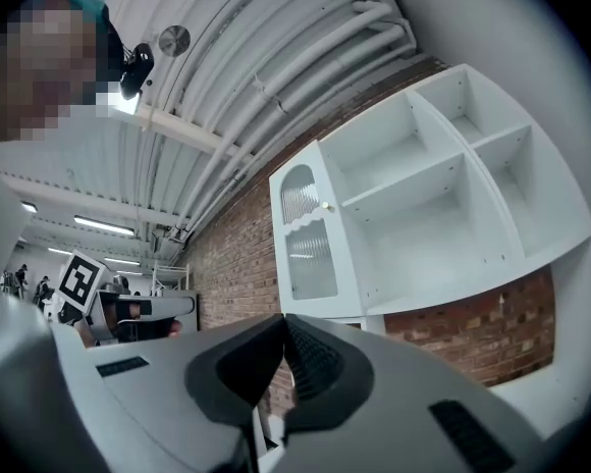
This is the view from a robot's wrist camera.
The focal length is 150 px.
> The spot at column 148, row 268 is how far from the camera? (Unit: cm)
355.8cm
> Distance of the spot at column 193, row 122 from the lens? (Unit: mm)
1119mm
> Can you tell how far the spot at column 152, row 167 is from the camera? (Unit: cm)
139.4cm
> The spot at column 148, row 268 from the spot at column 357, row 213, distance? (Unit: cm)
577.9cm
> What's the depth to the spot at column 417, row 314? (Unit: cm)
46.4cm
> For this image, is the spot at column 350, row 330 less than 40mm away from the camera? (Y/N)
N
